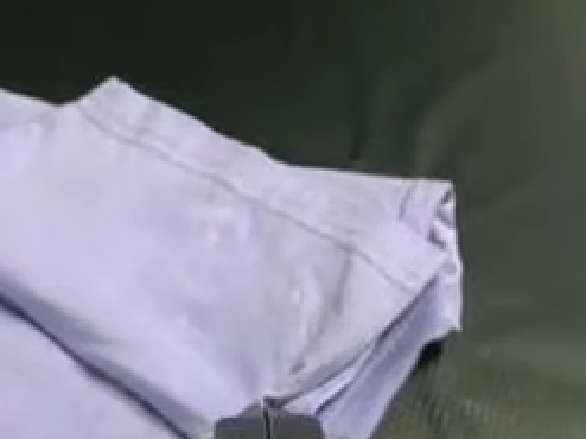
1. For this photo, is the spot at pixel (200, 421) or the T-shirt near (60, 245) closer to the camera? Format: JSON
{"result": "spot at pixel (200, 421)"}
2. Range to the spot at pixel (359, 421)? Measure in inches. Format: JSON
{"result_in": 9.2}
3. Say whether the spot at pixel (335, 110) sits closer to the lens than the spot at pixel (164, 406) does. Format: JSON
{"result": false}
4. Find the depth of the spot at pixel (544, 79). Measure in inches. Format: JSON
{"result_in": 13.7}
5. What's the distance from my viewpoint to the spot at pixel (217, 105)? Measure in inches. Format: JSON
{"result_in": 13.1}
